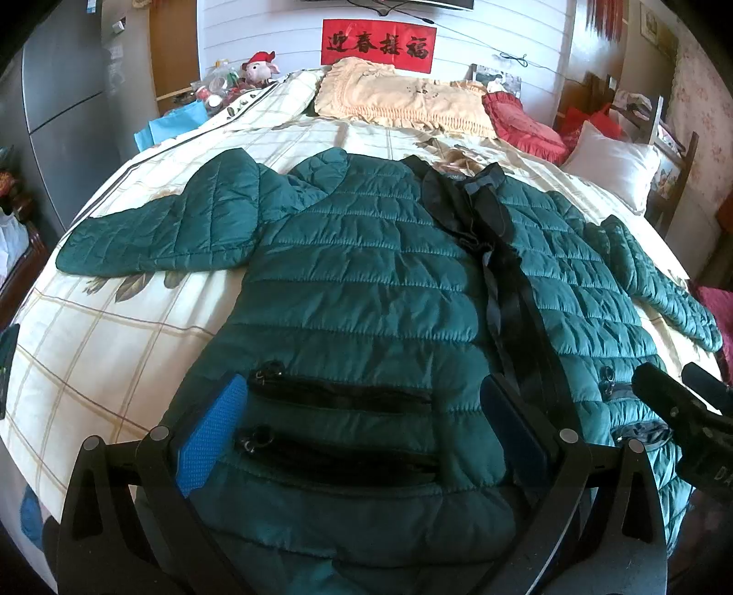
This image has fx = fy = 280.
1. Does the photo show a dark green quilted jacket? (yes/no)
yes
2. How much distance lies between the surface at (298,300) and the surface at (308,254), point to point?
approx 4.9 cm
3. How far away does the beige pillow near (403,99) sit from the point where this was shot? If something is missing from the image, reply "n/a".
It's roughly 79.7 cm from the lens.
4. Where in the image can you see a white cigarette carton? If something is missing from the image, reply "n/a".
n/a
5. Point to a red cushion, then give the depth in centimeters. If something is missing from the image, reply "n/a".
(522,124), 77.6 cm
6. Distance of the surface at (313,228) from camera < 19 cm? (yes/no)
no
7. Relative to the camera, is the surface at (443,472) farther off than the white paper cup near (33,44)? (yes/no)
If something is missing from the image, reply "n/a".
n/a
